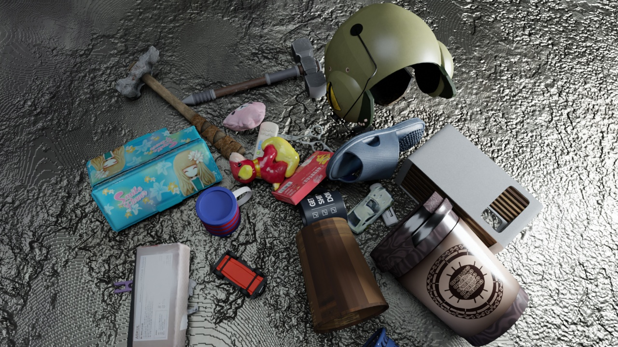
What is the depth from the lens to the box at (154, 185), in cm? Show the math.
Edge pixels: (95, 202), (209, 148)
Actual size across the view ≈ 24.5 cm
Size in pixels = √((209 - 95)² + (202 - 148)²) = 126 px
Focal length ≈ 440 px
Distance = focal length · actual size / size in pixels = 440 · 24.5 / 126 = 85.6 cm
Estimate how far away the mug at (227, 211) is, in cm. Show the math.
Edge pixels: (197, 198), (249, 198)
Actual size across the view ≈ 9.9 cm
Size in pixels = 249 - 197 = 52 px
Distance = focal length · actual size / size in pixels = 440 · 9.9 / 52 = 83.8 cm
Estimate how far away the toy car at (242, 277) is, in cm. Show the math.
Edge pixels: (218, 259), (264, 291)
Actual size across the view ≈ 10.1 cm
Size in pixels = √((264 - 218)² + (291 - 259)²) = 56 px
Distance = focal length · actual size / size in pixels = 440 · 10.1 / 56 = 79.4 cm
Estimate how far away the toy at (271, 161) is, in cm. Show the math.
Edge pixels: (229, 162), (299, 162)
Actual size across the view ≈ 13.8 cm
Size in pixels = 299 - 229 = 70 px
Distance = focal length · actual size / size in pixels = 440 · 13.8 / 70 = 86.7 cm
